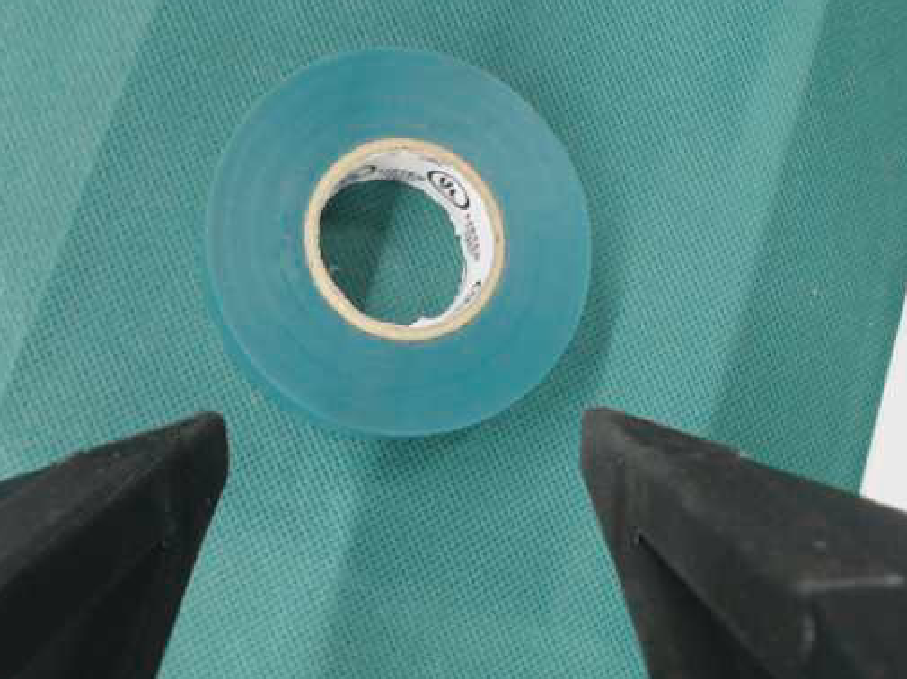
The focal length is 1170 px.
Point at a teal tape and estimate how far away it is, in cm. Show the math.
Pixel: (413, 117)
Opposite edges: (397, 51), (397, 435)
Size in pixels = 435 − 51 = 384 px
Real size ≈ 7.0 cm
Distance from the camera = focal length × real size / size in pixels = 1170 × 7.0 / 384 = 21.3 cm
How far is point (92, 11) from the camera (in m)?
0.22
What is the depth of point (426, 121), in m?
0.21
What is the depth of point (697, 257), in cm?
24.1
